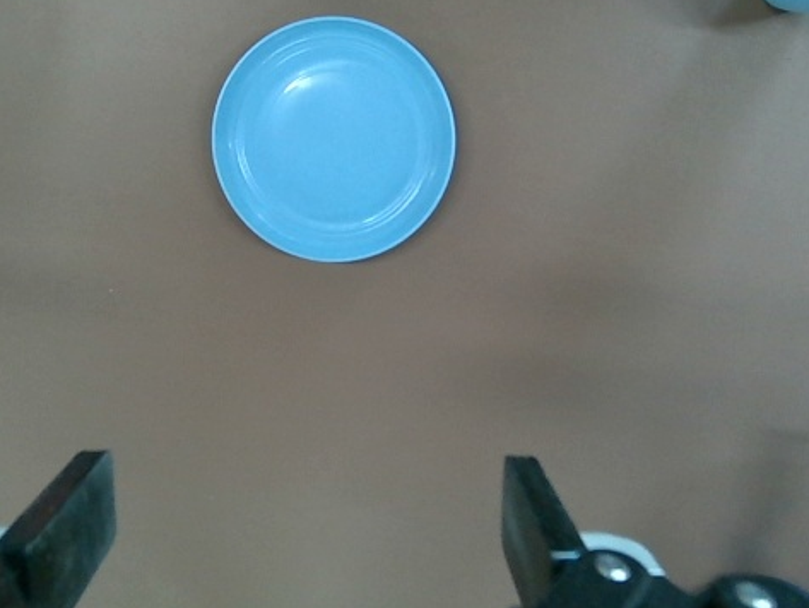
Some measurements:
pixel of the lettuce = Not found
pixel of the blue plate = x=334, y=139
